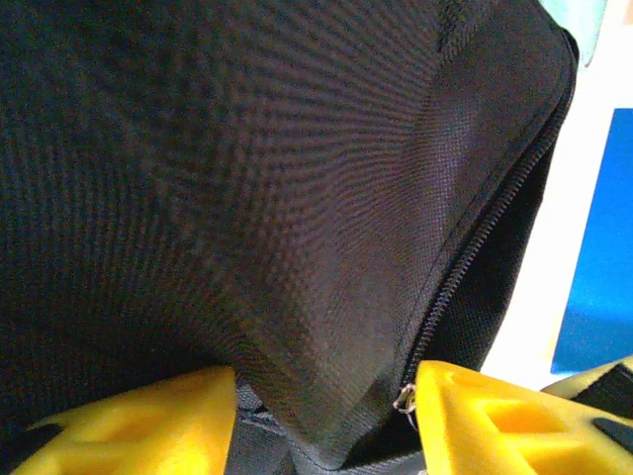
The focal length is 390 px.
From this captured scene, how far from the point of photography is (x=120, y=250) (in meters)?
0.064

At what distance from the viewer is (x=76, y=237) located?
0.061 meters

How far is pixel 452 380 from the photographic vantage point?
79 millimetres

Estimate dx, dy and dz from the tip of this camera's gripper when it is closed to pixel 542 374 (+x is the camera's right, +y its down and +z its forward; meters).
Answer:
(0.360, 0.189, 0.525)

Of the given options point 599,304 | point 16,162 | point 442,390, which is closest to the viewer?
point 16,162

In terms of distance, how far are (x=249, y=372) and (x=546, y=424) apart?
2.37 inches

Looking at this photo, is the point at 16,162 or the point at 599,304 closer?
the point at 16,162

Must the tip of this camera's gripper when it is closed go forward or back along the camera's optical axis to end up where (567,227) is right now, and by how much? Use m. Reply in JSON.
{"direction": "forward", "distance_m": 0.503}

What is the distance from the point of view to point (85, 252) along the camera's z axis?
0.207ft

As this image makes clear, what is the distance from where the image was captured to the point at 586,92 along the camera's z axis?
57.9 cm

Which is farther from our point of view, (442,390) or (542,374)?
(542,374)

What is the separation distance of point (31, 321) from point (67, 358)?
0.035 ft

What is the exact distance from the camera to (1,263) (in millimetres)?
61

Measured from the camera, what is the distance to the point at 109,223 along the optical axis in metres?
0.061

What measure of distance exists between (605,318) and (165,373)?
0.677m

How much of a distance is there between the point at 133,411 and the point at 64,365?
0.017m

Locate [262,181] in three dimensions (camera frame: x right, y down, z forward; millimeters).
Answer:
(-9, -8, 61)

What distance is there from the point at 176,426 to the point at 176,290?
0.023m

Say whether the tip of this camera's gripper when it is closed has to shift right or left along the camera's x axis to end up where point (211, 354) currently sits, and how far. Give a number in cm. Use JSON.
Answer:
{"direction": "left", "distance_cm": 2.5}

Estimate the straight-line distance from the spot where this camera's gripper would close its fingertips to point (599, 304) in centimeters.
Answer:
64.3

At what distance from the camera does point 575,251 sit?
592mm

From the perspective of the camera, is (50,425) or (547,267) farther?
(547,267)

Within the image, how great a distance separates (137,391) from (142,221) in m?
0.037

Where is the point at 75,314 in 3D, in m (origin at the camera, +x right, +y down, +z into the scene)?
(-0.044, 0.014, 0.070)

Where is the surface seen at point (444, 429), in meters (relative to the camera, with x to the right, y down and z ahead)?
(0.024, 0.037, 0.073)

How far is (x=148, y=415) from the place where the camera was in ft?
0.234

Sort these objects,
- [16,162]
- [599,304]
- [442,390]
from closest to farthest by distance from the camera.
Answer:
[16,162]
[442,390]
[599,304]
